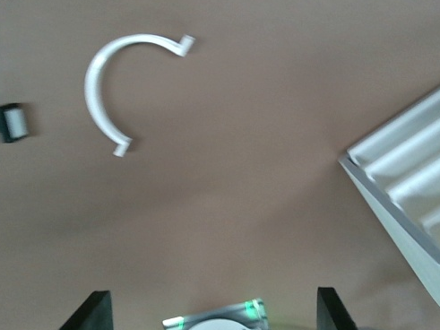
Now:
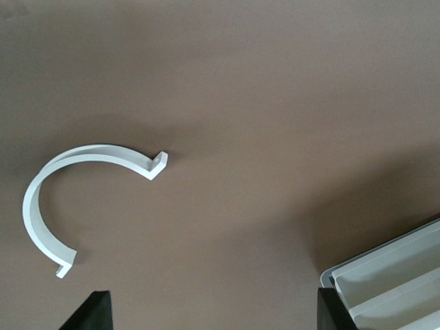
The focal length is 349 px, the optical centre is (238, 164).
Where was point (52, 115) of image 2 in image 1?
[102, 11]
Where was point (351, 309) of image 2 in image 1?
[366, 165]
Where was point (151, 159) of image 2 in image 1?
[178, 42]
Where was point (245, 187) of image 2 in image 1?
[258, 66]
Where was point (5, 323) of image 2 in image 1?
[76, 211]
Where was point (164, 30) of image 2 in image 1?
out of view
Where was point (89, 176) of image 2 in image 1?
[132, 64]
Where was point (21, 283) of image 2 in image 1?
[86, 171]
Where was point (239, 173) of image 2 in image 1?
[251, 52]
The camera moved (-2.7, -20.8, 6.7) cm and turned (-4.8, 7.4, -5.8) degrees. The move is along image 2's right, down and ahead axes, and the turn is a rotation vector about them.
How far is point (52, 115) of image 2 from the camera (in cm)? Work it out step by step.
Same point in image 1: (102, 11)
Lens distortion: small
Without the rotation = (102, 11) rotated by (4.8, -7.4, 5.8) degrees = (59, -53)
Disparity in y = -53 - 115 = -168 px
Pixels from centre = -53 - 164 = -217 px
Depth = (focal length * move down - pixels from centre * move ahead) / disparity = (349 * (-20.8) - (-217) * 6.7) / (-168) = (-7259.2 - (-1453.9)) / (-168) = -5805.3 / (-168) = 34.6 cm
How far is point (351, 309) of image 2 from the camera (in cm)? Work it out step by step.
Same point in image 1: (366, 165)
Lens distortion: small
Without the rotation = (366, 165) rotated by (4.8, -7.4, 5.8) degrees = (318, 146)
Disparity in y = 146 - 309 = -163 px
Pixels from centre = 146 - 164 = -18 px
Depth = (focal length * move down - pixels from centre * move ahead) / disparity = (349 * (-20.8) - (-18) * 6.7) / (-163) = (-7259.2 - (-120.6)) / (-163) = -7138.6 / (-163) = 43.8 cm
